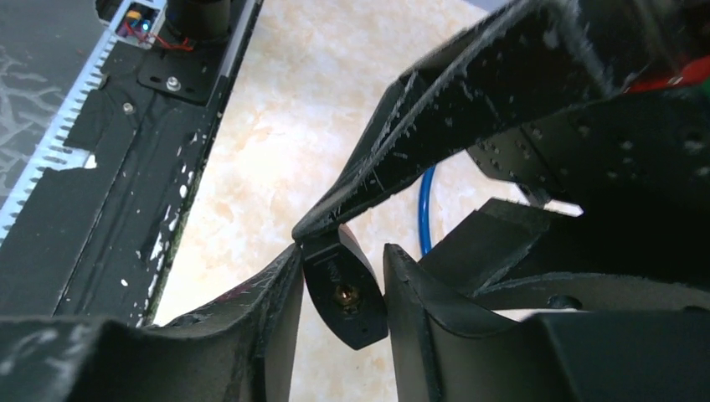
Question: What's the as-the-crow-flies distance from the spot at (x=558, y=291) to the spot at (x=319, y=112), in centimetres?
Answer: The segment joining the spot at (x=558, y=291) and the spot at (x=319, y=112) has a length of 36.9 cm.

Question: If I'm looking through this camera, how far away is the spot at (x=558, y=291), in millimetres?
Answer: The camera sees the spot at (x=558, y=291) at a depth of 105 mm.

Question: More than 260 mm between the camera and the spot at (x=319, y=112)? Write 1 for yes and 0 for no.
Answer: 1

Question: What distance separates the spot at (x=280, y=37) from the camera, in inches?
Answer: The z-distance from the camera to the spot at (x=280, y=37) is 17.9 in.

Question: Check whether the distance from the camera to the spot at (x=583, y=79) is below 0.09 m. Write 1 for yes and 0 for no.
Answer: 1

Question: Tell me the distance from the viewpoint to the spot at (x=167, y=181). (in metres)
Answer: Measured from the camera, the spot at (x=167, y=181) is 0.345 m away.

